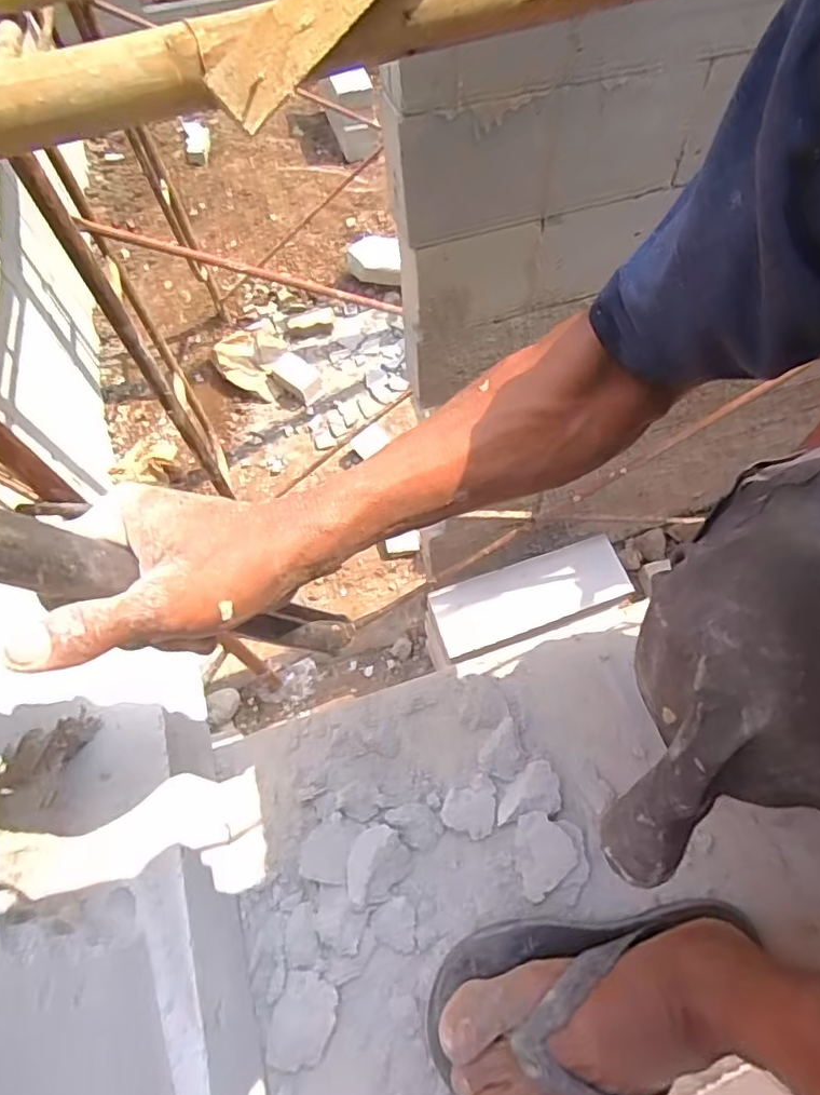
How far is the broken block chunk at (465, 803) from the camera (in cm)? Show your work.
Edge pixels: (478, 774), (478, 840)
Real span: about 5.2 cm
Span in pixels = 840 - 774 = 66 px
Focal length: about 610 px
Depth = focal length * real span / span in pixels = 610 * 5.2 / 66 = 48.1 cm
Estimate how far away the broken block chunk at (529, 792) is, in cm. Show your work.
Edge pixels: (547, 761), (498, 826)
Real span: about 6.4 cm
Span in pixels = sqrt((547 - 498)^2 + (826 - 761)^2) = 81 px
Depth = focal length * real span / span in pixels = 610 * 6.4 / 81 = 48.2 cm
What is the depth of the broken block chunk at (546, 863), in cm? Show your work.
Edge pixels: (538, 811), (538, 904)
Real span: about 7.0 cm
Span in pixels = 904 - 811 = 93 px
Depth = focal length * real span / span in pixels = 610 * 7.0 / 93 = 45.9 cm
